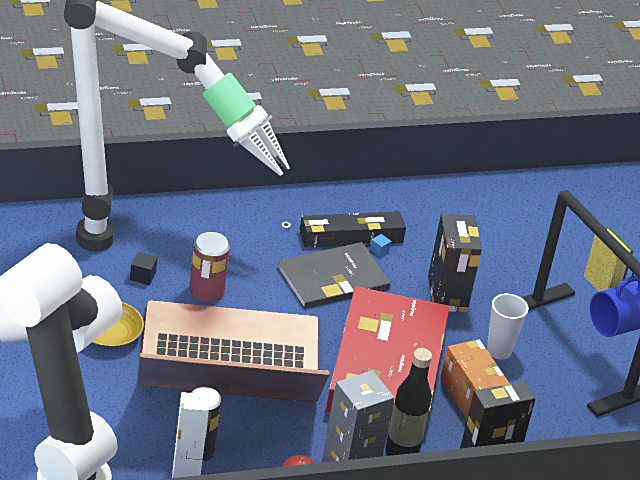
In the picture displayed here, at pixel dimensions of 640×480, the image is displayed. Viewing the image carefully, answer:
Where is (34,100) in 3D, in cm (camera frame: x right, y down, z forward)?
(-74.4, -36.3, 541.2)

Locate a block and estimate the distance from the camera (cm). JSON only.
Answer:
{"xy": [143, 268], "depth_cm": 382.0}

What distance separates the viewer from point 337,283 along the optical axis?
3886 mm

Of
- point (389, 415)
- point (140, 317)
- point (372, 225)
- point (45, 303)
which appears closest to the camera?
point (45, 303)

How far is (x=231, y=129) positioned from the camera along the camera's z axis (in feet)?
12.376

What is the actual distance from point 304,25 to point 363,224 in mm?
1927

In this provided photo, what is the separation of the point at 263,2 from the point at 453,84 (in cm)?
61.1

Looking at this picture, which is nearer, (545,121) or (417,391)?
(417,391)

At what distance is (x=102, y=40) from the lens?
5652mm

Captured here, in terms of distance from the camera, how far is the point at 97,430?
11.045 ft

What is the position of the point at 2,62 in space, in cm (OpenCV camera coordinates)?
(-84.4, -47.2, 552.0)

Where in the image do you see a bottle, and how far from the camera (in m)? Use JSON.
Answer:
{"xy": [411, 408], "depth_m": 3.492}

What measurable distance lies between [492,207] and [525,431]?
72.3 centimetres

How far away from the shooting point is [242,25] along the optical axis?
5788 millimetres

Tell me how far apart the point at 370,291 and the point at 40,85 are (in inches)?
75.16

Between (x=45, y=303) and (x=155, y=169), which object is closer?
(x=45, y=303)

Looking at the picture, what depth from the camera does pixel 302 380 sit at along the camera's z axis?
138.52 inches

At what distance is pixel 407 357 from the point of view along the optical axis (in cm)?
369.6

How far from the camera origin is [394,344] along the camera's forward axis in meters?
3.718
